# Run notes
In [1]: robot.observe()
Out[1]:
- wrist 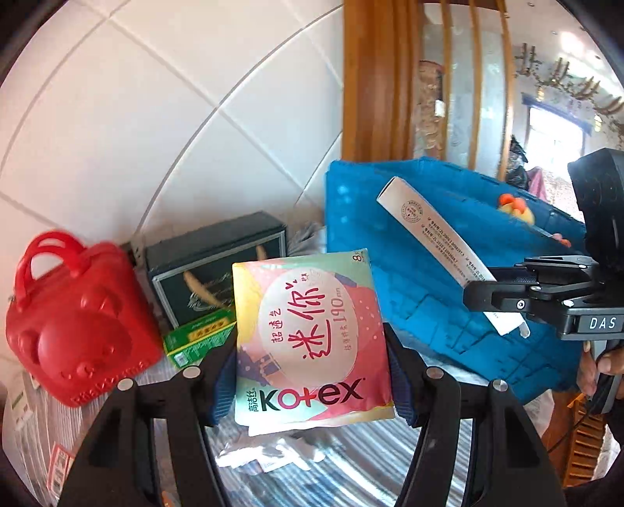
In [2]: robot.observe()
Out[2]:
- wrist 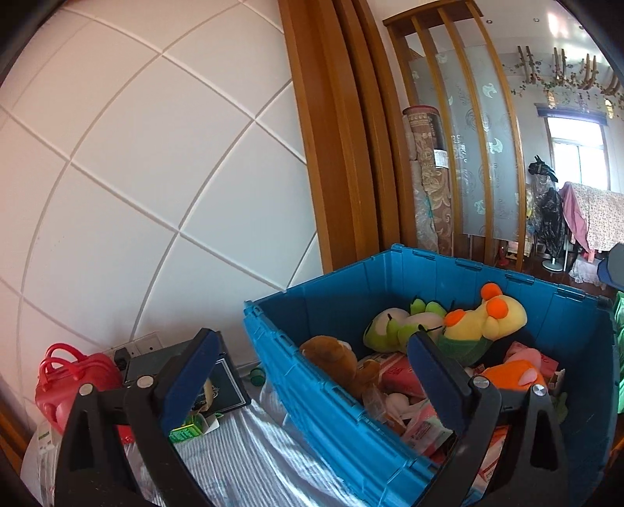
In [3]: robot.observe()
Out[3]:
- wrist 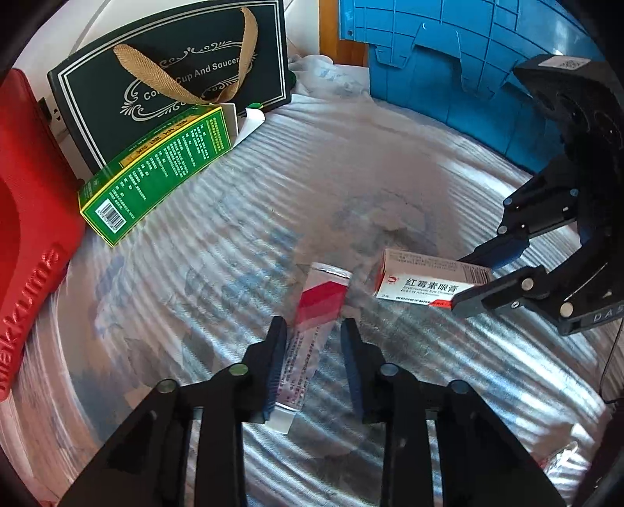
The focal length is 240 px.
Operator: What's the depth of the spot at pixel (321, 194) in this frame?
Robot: 180 mm
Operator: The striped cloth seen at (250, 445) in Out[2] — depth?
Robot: 396 mm
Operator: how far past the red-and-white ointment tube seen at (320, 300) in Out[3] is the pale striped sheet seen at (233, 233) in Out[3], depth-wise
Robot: 35 mm
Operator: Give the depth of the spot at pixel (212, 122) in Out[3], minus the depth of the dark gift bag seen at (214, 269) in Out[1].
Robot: -202 mm
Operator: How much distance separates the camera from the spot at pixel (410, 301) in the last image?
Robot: 128 mm
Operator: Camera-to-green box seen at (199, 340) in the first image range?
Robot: 366 mm
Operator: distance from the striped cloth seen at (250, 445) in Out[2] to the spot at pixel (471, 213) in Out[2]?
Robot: 1452 mm
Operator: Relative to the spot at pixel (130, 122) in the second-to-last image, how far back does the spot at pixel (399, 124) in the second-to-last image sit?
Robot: 387 mm
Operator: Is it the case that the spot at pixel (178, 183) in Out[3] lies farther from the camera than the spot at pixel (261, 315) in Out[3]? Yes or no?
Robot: yes
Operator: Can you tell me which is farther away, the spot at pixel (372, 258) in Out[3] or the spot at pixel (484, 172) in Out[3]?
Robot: the spot at pixel (484, 172) in Out[3]
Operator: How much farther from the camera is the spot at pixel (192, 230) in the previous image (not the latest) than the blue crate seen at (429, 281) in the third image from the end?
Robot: 293 mm
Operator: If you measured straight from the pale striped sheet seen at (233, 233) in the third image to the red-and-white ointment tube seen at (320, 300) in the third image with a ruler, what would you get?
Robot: 80 mm
